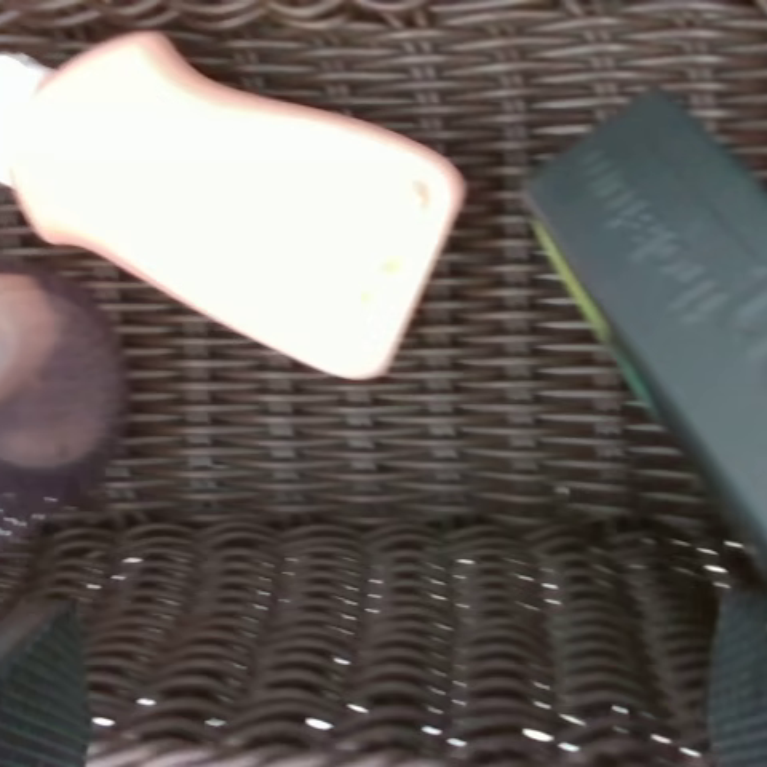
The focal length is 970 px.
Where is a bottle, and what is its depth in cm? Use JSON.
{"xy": [294, 222], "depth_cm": 20.4}
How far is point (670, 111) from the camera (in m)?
0.178
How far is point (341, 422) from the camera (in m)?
0.245
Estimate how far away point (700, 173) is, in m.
0.167
